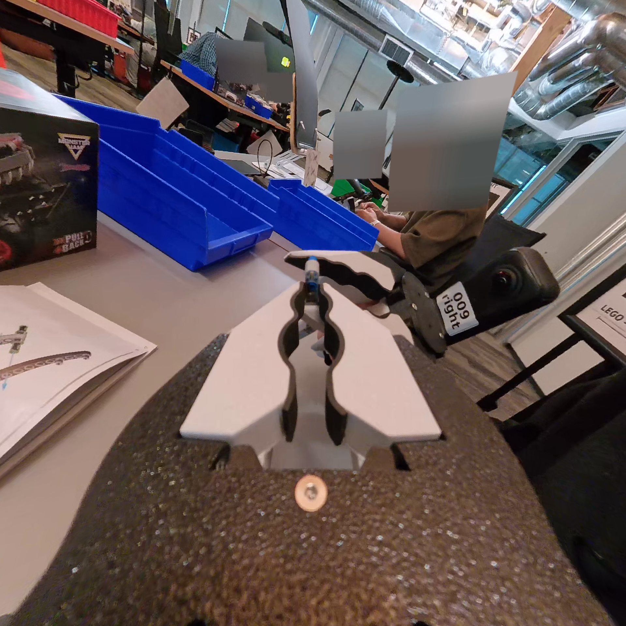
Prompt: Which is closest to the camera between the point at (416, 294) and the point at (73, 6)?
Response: The point at (416, 294) sits closer.

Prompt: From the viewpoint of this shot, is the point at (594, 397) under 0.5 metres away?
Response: yes

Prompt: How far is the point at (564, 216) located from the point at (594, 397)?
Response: About 4.061 metres.

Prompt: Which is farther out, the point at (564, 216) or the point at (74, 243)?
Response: The point at (564, 216) is further.

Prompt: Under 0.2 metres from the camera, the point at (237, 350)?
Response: yes

